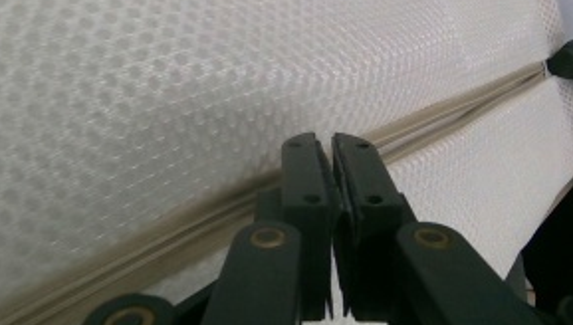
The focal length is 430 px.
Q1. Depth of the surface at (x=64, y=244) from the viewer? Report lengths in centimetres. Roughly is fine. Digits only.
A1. 10

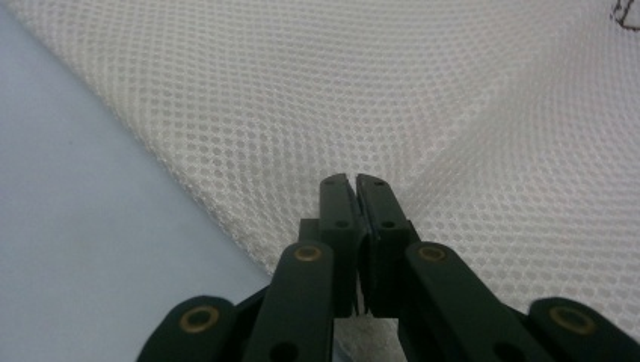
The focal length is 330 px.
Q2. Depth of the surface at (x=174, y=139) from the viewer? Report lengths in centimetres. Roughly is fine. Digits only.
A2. 11

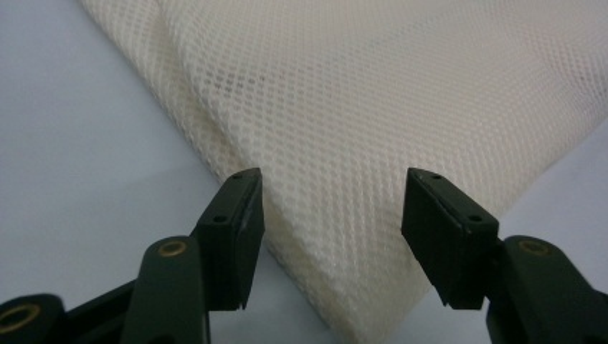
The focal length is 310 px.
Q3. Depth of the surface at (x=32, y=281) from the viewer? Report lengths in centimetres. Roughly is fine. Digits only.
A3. 11

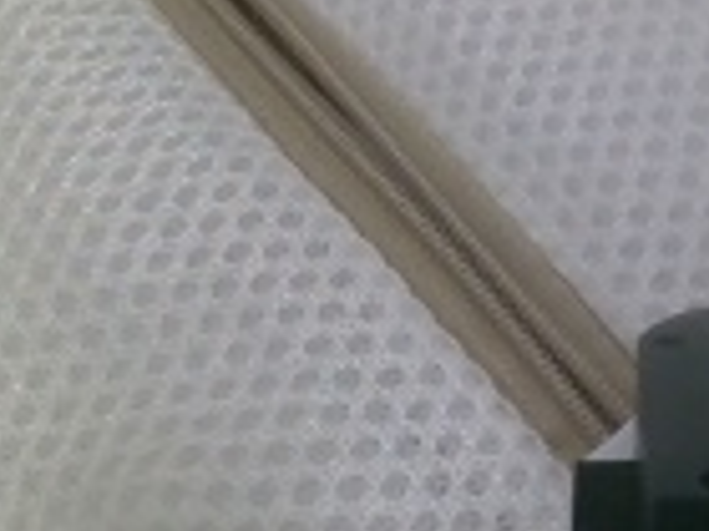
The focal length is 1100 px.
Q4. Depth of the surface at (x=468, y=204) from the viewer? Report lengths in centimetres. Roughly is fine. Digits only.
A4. 12

